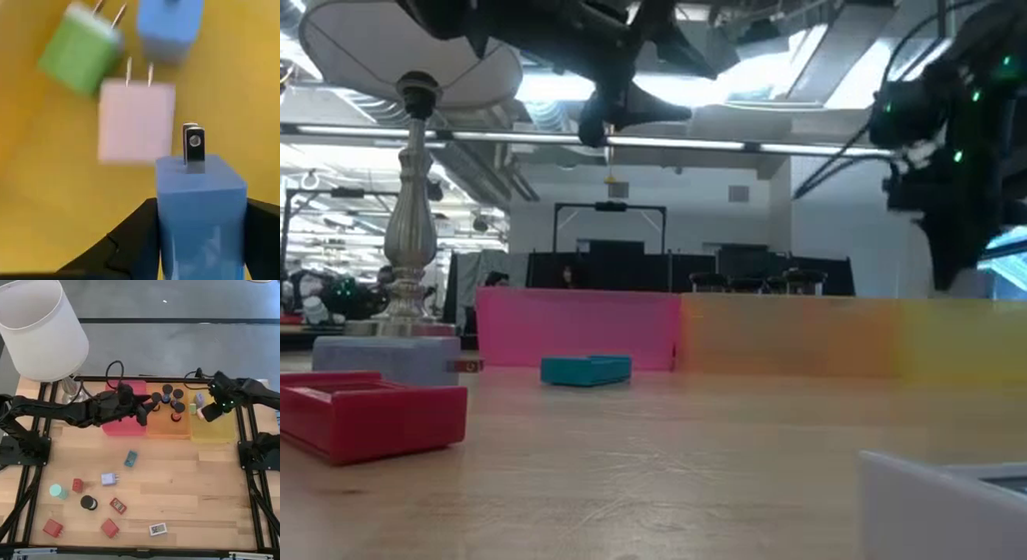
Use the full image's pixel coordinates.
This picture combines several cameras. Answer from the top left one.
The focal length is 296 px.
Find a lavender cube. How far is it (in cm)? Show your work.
Position in the image: (201, 213)
Endpoints: (159, 224), (243, 224)
Size in the image = 243 - 159 = 84 px
Actual size: about 2.5 cm
Distance from the camera = focal length * actual size / size in the image = 296 * 2.5 / 84 = 8.8 cm
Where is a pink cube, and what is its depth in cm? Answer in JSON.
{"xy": [135, 120], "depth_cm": 16.0}
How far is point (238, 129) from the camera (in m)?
0.20
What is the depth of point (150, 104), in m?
0.16
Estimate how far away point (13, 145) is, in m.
0.19
